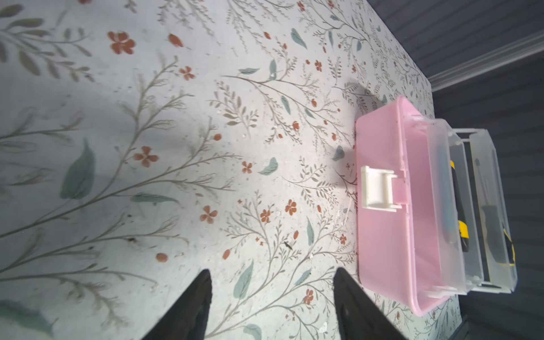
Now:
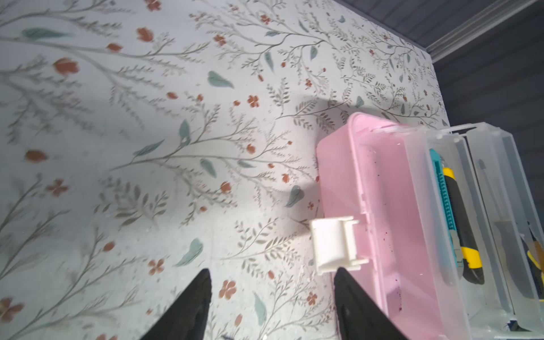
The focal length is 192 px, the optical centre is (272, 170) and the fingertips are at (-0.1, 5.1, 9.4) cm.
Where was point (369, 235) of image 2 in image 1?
[406, 186]
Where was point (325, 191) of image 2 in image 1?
[360, 157]
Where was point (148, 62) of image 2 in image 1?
[254, 1]
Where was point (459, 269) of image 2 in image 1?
[458, 233]
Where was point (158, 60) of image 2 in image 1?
[260, 2]
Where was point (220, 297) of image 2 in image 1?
[286, 211]
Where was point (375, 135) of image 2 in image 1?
[403, 122]
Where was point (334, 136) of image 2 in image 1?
[376, 112]
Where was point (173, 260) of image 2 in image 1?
[258, 167]
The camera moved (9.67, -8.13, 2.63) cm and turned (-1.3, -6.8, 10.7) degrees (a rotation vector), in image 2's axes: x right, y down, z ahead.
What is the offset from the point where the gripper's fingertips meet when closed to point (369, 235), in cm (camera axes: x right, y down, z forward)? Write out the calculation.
Match in image 1: (406, 186)
Lens distortion: small
With the camera's turn undone = (406, 186) rotated by (1.3, 6.8, -10.7) degrees = (443, 153)
Parallax in y = 153 - 235 = -82 px
Pixels from centre = 153 - 170 = -17 px
Depth = (focal length × move down - pixels from centre × move ahead) / parallax = (192 × (-8.13) - (-17) × 2.63) / (-82) = (-1560.96 - (-44.71)) / (-82) = -1516.25 / (-82) = 18.5 cm
Right of the camera ≈ 9.4 cm
Down from the camera ≈ 5.9 cm
From the fingertips = (right, down, depth) - fingertips = (9.4, 5.9, 18.5) - (-0.1, 5.1, 9.4) = (9.5, 0.8, 9.1) cm
Between the fingers? no
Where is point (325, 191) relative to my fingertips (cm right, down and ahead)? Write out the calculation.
Match in image 1: (360, 157)
Lens distortion: small
With the camera's turn undone = (360, 157) rotated by (1.3, 6.8, -10.7) degrees = (385, 132)
Parallax in x = 385 - 325 = 60 px
Pixels from centre = 385 - 272 = 113 px
Depth = (focal length × move right - pixels from centre × move ahead) / parallax = (192 × 9.67 - 113 × 2.63) / 60 = (1856.64 - 297.19) / 60 = 1559.45 / 60 = 26.0 cm
Right of the camera = (x - centre x) × depth / focal length = (325 - 272) × 26.0 / 192 = 7.2 cm
Down from the camera = (y - centre y) × depth / focal length = (191 - 170) × 26.0 / 192 = 2.8 cm
From the fingertips = (right, down, depth) - fingertips = (7.2, 2.8, 26.0) - (-0.1, 5.1, 9.4) = (7.3, -2.3, 16.6) cm
Between the fingers? no
